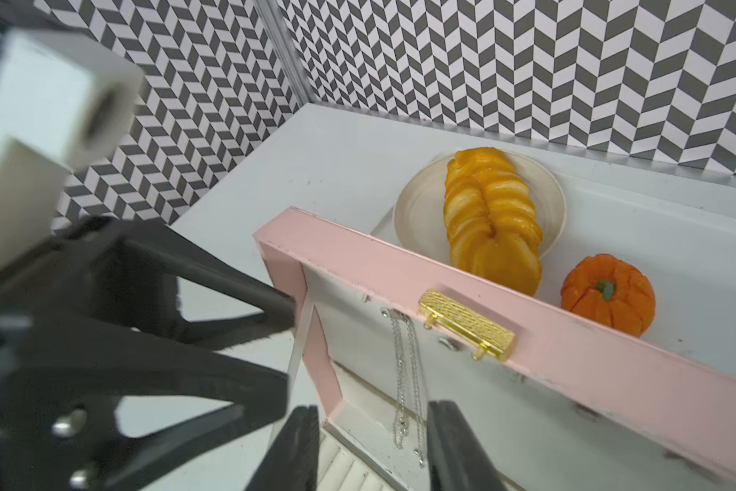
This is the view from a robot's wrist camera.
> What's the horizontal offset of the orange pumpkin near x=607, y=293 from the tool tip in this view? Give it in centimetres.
right by 21.4
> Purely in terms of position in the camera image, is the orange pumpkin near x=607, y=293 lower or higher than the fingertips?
higher
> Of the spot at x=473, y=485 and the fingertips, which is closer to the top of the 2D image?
the fingertips
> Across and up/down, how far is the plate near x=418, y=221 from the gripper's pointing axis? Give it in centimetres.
right by 8.7 and down by 13.4
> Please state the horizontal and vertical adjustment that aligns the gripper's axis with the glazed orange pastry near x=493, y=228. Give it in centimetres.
right by 14.5 and down by 9.4
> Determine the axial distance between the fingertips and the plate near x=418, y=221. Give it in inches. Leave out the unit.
13.8
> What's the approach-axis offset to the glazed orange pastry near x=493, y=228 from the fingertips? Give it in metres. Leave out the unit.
0.263
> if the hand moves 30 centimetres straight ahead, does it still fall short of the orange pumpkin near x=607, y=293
nope
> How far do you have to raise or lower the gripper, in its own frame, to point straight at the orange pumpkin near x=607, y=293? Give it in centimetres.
down by 10.6
